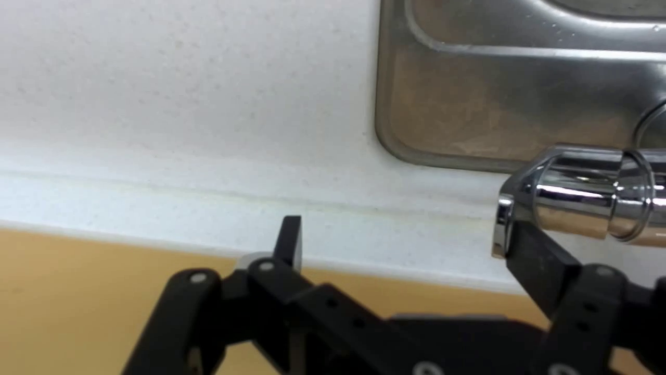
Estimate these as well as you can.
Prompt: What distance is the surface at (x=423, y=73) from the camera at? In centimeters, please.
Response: 22.7cm.

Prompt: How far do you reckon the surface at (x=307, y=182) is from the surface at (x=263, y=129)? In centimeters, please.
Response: 5.6cm.

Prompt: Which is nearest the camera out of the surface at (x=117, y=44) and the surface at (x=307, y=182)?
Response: The surface at (x=117, y=44).

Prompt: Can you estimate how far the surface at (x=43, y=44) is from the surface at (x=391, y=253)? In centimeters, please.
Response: 27.1cm.

